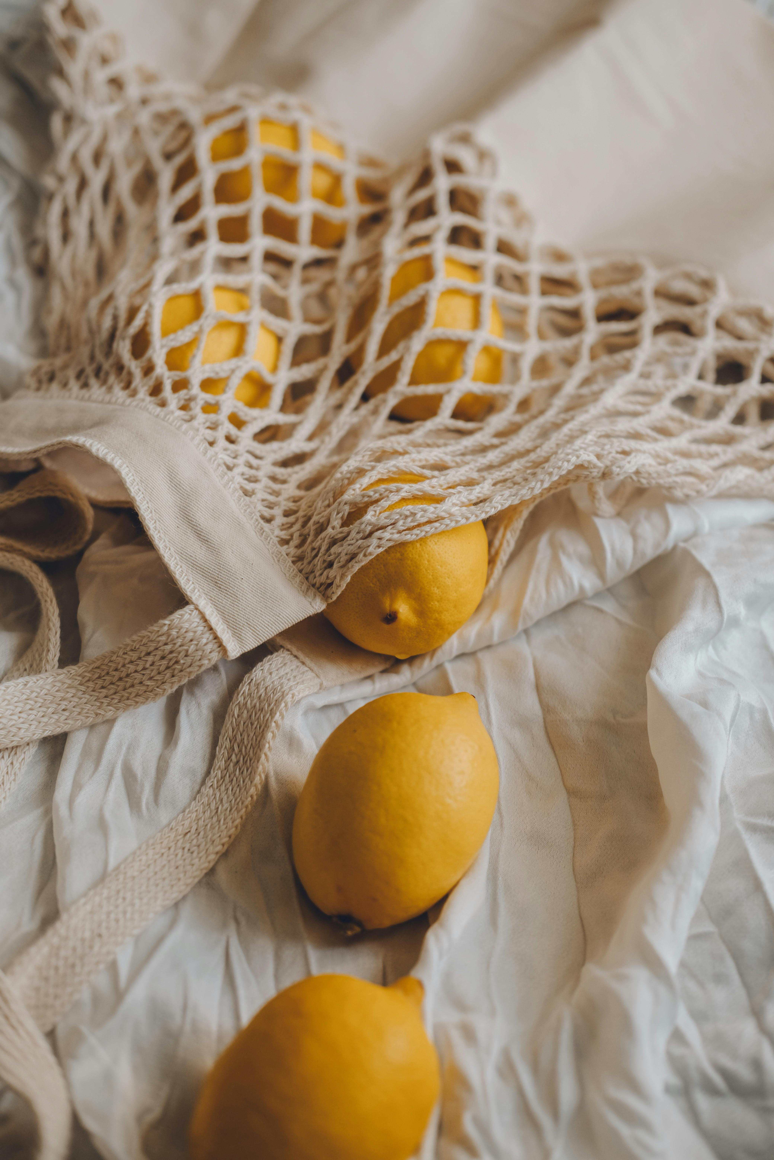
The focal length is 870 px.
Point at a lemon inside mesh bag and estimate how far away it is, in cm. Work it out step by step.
Pixel: (273, 183)
Edge pixels: (178, 170), (363, 197)
Size in the image = sqrt((363 - 178)^2 + (197 - 170)^2) = 187 px
Physical size ≈ 8.5 cm
Depth = focal length * physical size / size in the image = 870 * 8.5 / 187 = 39.5 cm
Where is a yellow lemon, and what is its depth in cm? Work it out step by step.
Pixel: (395, 806)
Edge pixels: (334, 915), (462, 693)
Size in the image = sqrt((462 - 334)^2 + (915 - 693)^2) = 256 px
Physical size ≈ 7.4 cm
Depth = focal length * physical size / size in the image = 870 * 7.4 / 256 = 25.1 cm
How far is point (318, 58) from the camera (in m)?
0.420
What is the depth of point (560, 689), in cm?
31.7
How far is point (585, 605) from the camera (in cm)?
34.3
